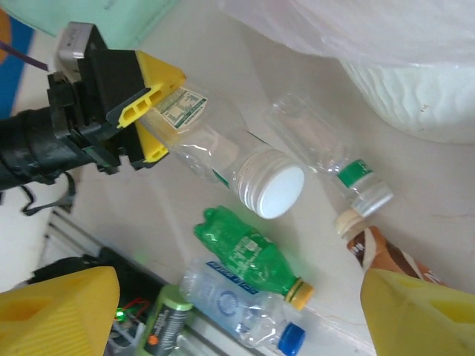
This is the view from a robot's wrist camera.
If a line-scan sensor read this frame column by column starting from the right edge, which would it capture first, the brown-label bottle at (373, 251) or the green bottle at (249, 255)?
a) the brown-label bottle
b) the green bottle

a

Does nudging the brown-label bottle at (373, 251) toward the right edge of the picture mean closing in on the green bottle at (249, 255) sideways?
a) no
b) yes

a

